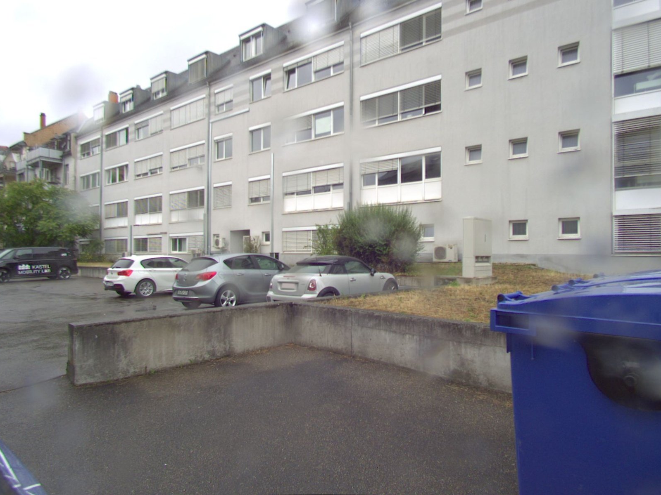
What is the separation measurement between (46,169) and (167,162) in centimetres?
2304

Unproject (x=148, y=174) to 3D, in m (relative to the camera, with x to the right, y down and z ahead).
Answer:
(-14.41, -5.59, 32.34)

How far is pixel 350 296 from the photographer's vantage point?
770 cm

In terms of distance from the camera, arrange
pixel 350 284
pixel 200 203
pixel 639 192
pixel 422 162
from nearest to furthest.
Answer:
pixel 350 284 → pixel 639 192 → pixel 422 162 → pixel 200 203

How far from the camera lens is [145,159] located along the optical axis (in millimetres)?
32503

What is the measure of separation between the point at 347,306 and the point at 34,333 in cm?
607

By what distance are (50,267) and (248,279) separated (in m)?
19.1

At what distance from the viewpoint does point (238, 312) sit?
10.8 m

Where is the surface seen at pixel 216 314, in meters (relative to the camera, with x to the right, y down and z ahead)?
(-2.82, 1.62, 10.19)

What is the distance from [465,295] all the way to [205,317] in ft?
19.5

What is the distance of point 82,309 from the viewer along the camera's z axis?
11304 mm

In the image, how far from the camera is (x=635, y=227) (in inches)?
537

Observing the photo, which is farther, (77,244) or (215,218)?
(77,244)

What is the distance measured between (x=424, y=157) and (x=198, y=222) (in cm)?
1681

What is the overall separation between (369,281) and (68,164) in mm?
42364

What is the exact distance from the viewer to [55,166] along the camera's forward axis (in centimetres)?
4271

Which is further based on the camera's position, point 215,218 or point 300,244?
point 215,218

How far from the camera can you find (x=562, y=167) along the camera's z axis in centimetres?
1491

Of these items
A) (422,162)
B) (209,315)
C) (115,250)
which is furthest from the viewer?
(115,250)

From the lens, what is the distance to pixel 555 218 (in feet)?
49.3

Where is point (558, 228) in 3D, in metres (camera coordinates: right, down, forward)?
(8.22, -0.67, 14.96)

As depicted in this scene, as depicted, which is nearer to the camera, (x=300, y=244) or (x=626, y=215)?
(x=626, y=215)

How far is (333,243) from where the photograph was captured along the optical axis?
1900 cm
